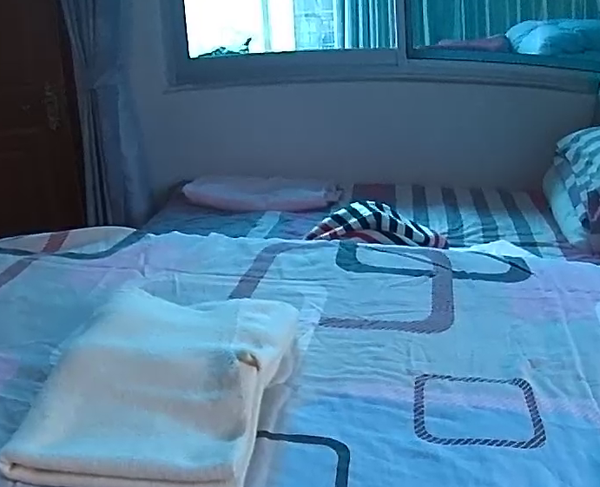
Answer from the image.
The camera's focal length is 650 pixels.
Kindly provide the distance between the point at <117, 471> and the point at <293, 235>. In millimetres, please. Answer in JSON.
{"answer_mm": 1434}
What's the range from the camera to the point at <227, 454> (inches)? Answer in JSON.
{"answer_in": 16.9}
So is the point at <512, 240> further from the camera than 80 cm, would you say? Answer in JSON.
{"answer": true}
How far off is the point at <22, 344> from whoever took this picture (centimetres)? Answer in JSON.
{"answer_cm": 64.1}
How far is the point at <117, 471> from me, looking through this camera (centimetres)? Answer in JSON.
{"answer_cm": 42.0}
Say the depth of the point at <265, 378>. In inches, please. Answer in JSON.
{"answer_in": 20.6}
